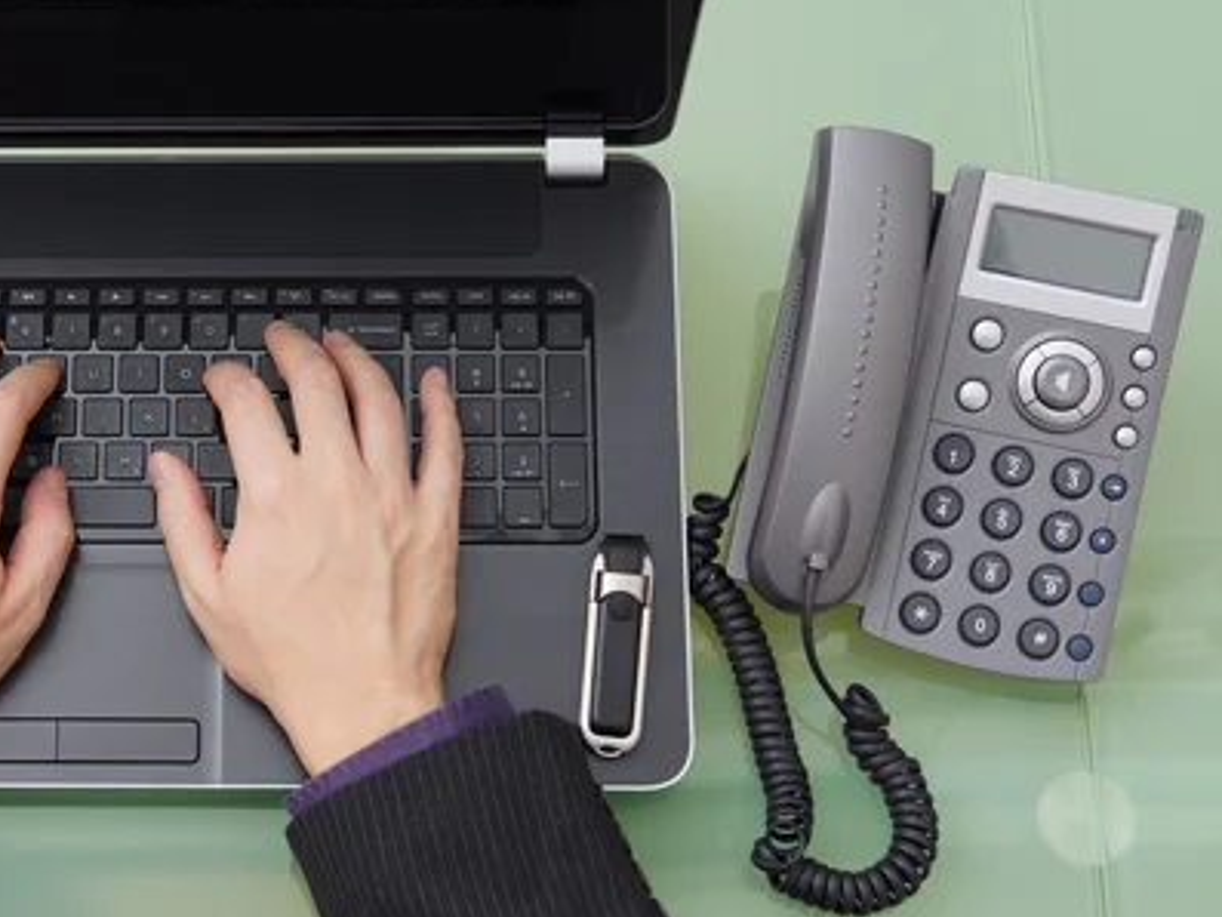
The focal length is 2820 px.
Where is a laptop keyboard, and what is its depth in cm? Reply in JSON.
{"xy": [170, 398], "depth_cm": 110.9}
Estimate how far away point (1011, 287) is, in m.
1.100
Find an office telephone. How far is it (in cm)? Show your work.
Pixel: (937, 456)
Opposite edges: (801, 900), (1023, 180)
Size in pixels = √((1023 - 801)² + (900 - 180)²) = 753 px
Real size ≈ 29.1 cm
Depth = focal length · real size / size in pixels = 2820 · 29.1 / 753 = 109.0 cm
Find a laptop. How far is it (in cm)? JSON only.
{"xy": [164, 213], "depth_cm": 113.5}
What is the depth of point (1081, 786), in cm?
109.6
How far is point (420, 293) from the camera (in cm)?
111.9
